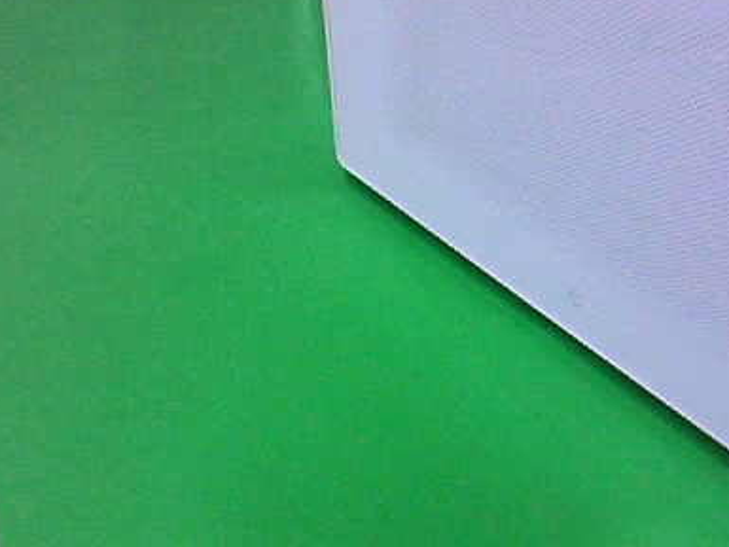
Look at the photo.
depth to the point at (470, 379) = 458 mm
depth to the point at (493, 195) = 460 mm
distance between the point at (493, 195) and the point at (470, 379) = 91 mm
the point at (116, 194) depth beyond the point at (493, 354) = 106 mm
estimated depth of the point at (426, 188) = 503 mm
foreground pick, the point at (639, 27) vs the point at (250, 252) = the point at (639, 27)
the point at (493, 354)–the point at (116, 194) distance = 257 mm
